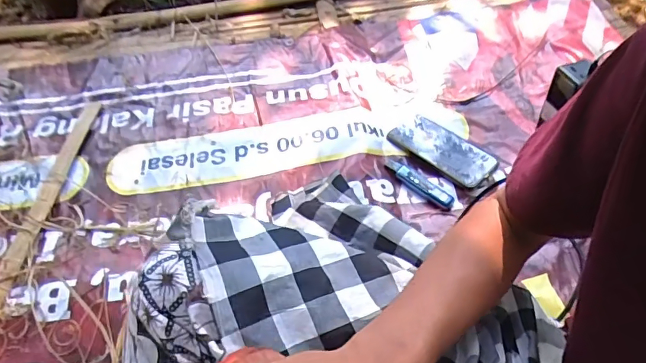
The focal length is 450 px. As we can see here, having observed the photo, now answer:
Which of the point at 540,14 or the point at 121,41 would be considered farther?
the point at 121,41

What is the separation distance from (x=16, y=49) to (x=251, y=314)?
0.938 m

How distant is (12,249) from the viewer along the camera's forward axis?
25.85 inches

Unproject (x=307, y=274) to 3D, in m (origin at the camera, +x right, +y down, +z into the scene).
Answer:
(-0.014, 0.084, 0.411)

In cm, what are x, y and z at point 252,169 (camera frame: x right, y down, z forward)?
(-11.6, -2.0, 74.4)

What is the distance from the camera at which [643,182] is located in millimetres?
249

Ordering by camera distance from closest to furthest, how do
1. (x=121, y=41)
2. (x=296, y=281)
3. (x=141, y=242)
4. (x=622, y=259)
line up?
(x=622, y=259) → (x=296, y=281) → (x=141, y=242) → (x=121, y=41)

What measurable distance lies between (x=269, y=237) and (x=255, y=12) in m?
0.738

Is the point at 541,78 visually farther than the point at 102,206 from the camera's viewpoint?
Yes

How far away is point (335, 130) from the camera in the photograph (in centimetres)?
75.0

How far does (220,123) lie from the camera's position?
31.44 inches

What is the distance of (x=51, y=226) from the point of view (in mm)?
687

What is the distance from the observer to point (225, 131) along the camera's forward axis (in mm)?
783

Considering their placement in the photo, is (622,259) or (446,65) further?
(446,65)

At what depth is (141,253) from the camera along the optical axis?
65.7cm

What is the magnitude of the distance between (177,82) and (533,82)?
2.187ft

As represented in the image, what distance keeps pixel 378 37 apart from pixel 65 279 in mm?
698

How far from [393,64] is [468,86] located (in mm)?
143

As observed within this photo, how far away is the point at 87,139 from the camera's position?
2.640 ft

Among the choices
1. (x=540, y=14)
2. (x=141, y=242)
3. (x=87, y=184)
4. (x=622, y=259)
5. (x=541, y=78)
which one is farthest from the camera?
(x=540, y=14)

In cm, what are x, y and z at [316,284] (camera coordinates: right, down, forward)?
(-0.6, 9.2, 40.5)

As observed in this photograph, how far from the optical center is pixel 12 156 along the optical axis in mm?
789

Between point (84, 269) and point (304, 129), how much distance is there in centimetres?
39.3
